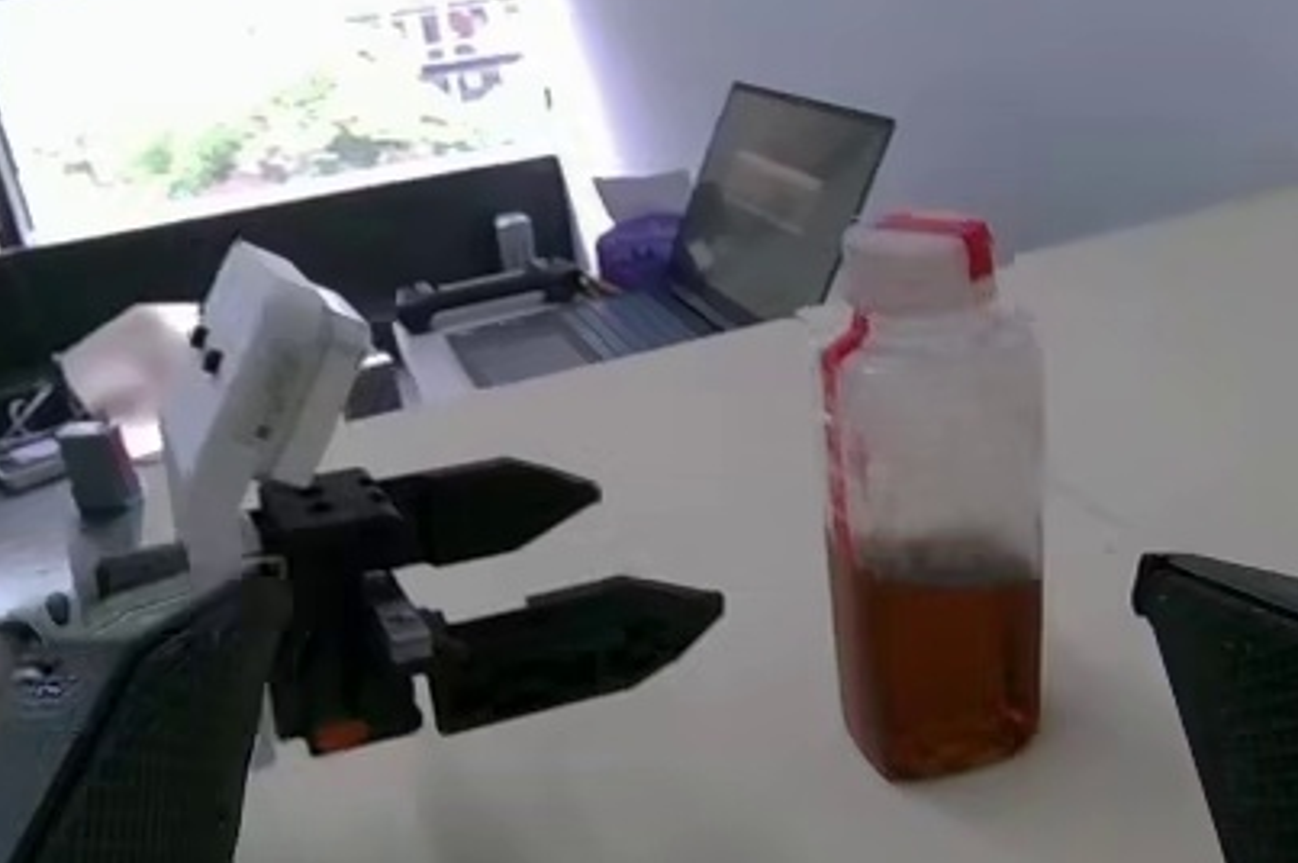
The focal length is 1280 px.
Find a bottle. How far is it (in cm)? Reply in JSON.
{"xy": [938, 545], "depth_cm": 34.7}
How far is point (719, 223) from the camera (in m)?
1.025
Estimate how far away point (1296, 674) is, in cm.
8.2
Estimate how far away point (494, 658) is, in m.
0.291
